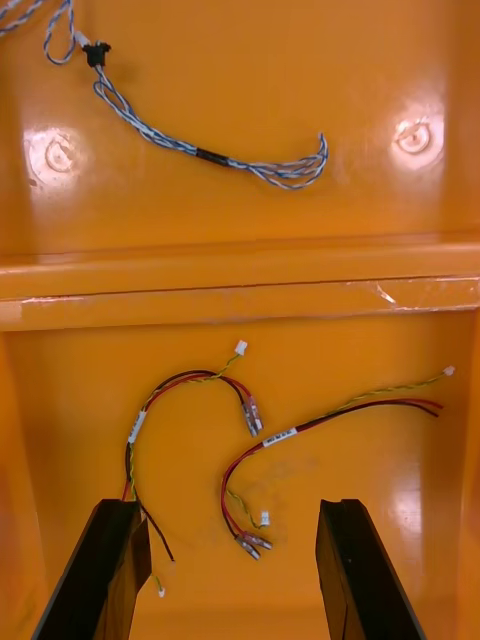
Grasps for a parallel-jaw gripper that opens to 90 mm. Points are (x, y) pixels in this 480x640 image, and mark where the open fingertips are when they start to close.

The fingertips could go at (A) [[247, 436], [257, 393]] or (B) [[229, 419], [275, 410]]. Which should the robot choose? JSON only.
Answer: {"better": "B", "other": "slips"}

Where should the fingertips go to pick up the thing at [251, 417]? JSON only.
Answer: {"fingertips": [[229, 422], [275, 408]]}

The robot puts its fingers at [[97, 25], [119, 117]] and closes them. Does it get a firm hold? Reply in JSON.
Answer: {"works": true}

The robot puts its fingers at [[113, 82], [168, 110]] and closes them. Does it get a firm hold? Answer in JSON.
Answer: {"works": false, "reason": "finger_hits_object"}

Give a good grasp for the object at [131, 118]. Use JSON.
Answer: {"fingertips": [[79, 21], [125, 123]]}

